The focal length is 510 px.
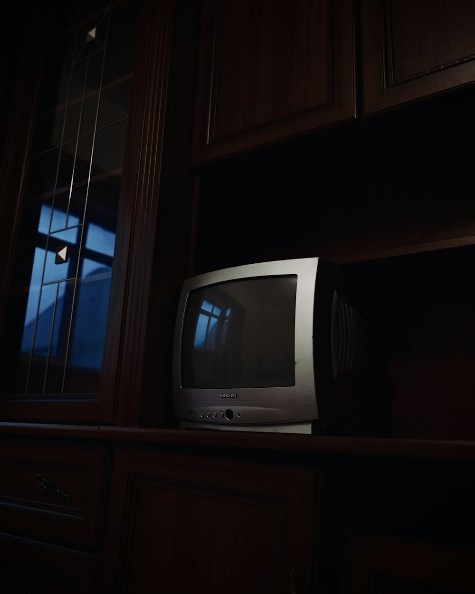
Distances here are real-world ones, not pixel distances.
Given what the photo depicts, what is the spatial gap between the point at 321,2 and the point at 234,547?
4.10ft

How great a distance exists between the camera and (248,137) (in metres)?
1.33

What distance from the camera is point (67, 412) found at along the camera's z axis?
4.40ft

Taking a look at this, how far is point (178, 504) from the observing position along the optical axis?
959 millimetres

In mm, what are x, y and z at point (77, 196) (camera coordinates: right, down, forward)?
(-490, -307, 1565)

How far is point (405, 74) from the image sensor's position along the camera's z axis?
1.11 metres

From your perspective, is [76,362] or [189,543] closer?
[189,543]

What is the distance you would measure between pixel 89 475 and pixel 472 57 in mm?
1184

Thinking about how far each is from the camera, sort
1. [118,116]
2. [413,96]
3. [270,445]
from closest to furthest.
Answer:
[270,445] → [413,96] → [118,116]

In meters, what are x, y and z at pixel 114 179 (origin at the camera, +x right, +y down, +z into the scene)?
(-0.35, -0.34, 1.47)

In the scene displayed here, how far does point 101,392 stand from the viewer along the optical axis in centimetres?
127

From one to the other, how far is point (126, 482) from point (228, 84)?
1057mm

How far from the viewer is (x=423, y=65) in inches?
42.9

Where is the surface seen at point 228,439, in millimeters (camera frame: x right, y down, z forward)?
(-16, 245, 883)

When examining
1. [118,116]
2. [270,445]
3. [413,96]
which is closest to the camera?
[270,445]

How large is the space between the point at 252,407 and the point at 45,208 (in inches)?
40.0

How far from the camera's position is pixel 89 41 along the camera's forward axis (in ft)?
5.62

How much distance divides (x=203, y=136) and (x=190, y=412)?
2.48 ft

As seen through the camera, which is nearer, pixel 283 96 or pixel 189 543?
pixel 189 543

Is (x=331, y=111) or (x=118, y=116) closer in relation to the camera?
(x=331, y=111)

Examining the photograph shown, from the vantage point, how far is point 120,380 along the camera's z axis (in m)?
1.24

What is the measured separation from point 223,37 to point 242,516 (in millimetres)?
1267

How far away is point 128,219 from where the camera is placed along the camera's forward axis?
1.37m
